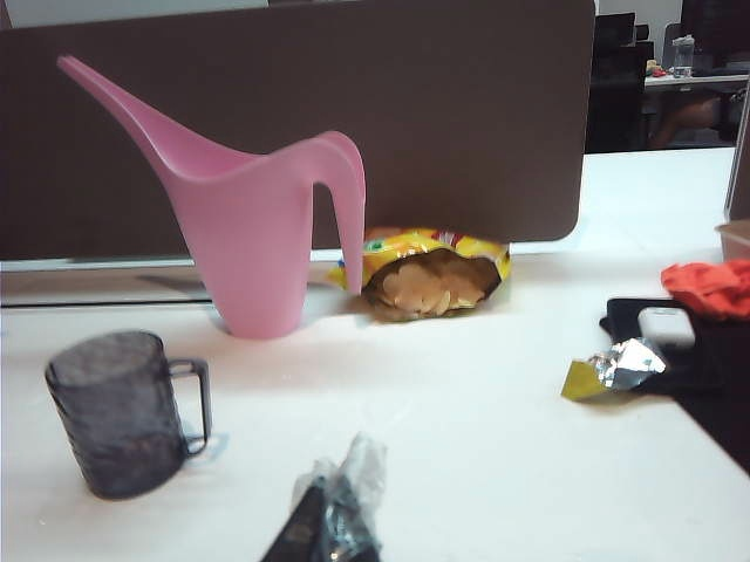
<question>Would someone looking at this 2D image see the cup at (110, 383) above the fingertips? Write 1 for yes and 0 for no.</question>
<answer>1</answer>
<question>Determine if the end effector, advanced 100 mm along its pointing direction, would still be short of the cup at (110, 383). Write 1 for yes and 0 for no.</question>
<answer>1</answer>
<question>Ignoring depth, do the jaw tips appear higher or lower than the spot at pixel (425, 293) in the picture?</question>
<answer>lower</answer>
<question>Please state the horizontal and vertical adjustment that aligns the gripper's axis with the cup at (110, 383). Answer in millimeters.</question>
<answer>left 173 mm / down 160 mm</answer>
